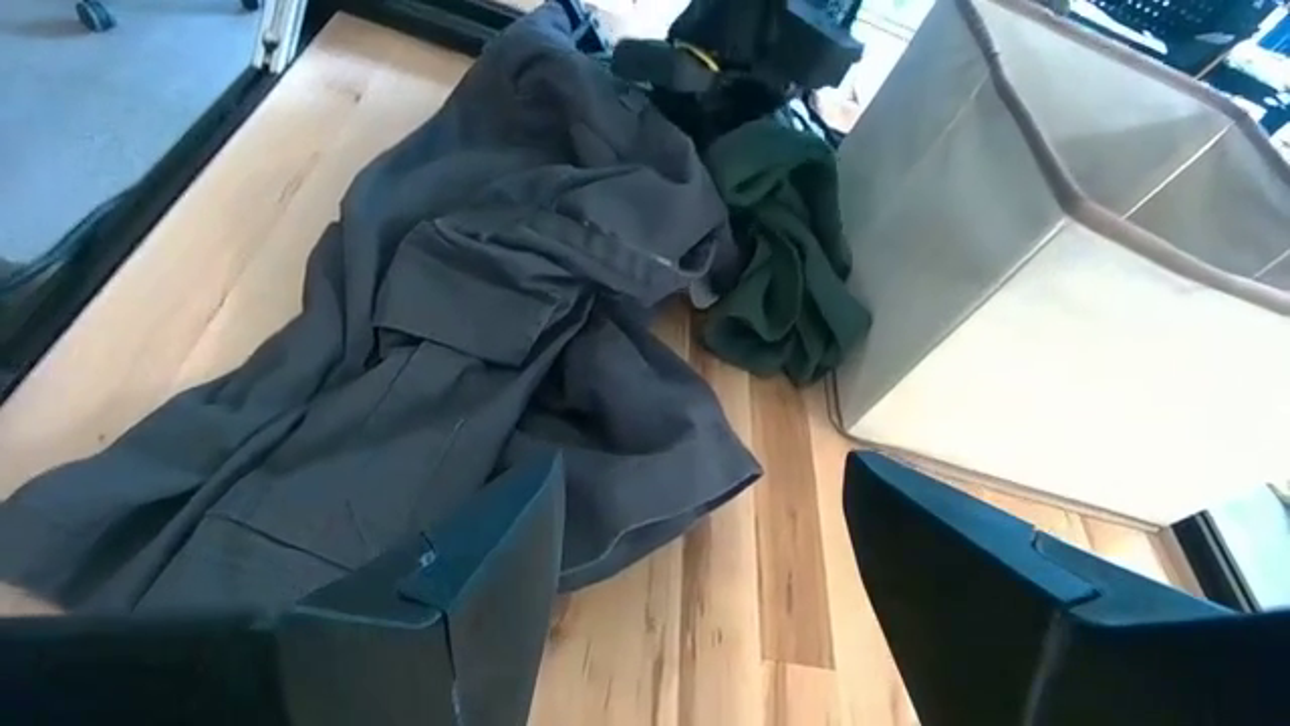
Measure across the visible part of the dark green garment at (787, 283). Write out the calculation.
True span: about 16.7 cm
Edges: (786, 375), (789, 127)
Span in pixels = sqrt((789 - 786)^2 + (375 - 127)^2) = 248 px
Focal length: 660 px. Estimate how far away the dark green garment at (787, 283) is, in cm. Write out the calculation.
Distance from the camera = focal length * true span / span in pixels = 660 * 16.7 / 248 = 44.4 cm
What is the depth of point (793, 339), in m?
0.46
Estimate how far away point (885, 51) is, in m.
0.84
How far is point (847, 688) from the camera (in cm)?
34.2
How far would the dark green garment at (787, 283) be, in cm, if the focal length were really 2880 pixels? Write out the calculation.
Distance from the camera = focal length * true span / span in pixels = 2880 * 16.7 / 248 = 193.9 cm
